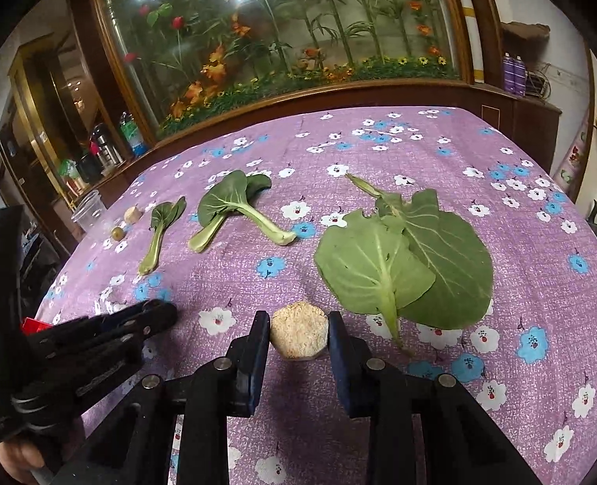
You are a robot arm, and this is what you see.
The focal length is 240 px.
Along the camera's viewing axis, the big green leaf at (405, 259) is 0.14 meters out.
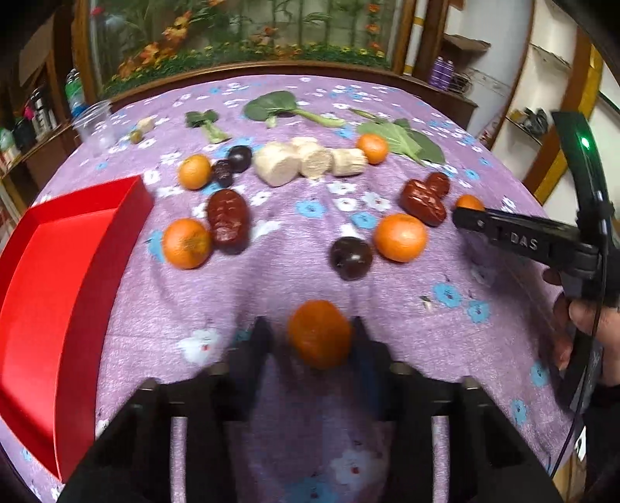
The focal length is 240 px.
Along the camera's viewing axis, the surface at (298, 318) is 0.11 meters out.
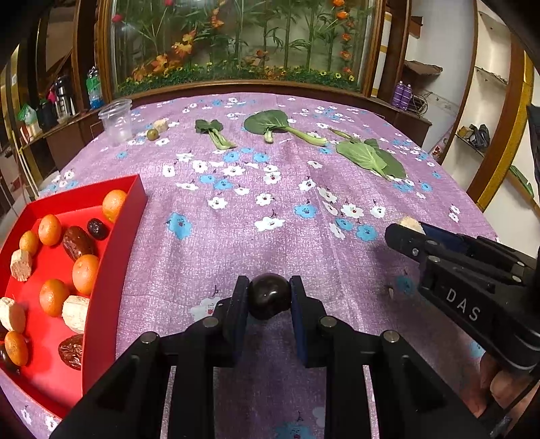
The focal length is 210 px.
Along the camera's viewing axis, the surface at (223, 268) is 0.15 meters out.
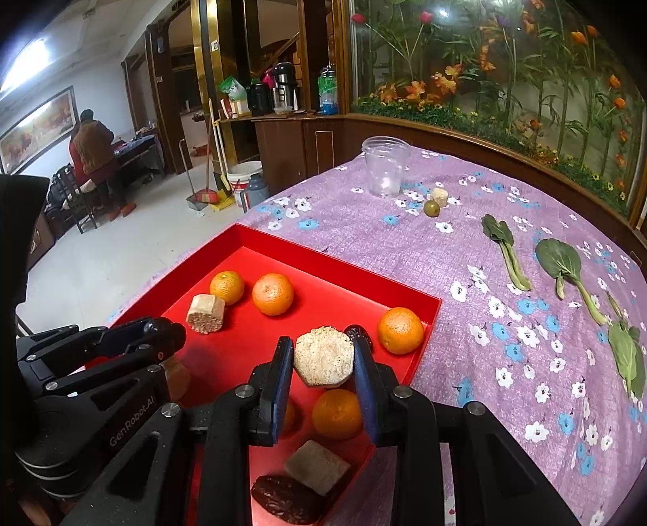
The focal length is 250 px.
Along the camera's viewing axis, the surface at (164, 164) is 2.90 meters out.
